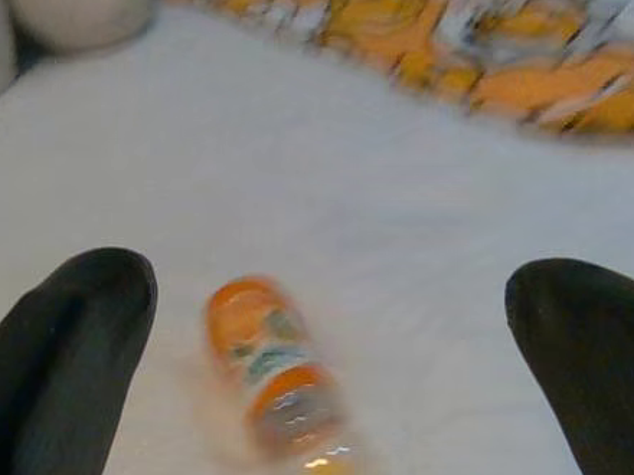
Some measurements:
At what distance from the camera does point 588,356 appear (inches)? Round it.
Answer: 3 inches
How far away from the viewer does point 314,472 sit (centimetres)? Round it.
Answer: 31 centimetres
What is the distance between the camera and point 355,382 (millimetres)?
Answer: 355 millimetres
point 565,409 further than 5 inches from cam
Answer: No
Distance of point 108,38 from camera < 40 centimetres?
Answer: No
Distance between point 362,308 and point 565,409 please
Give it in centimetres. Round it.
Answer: 31 centimetres
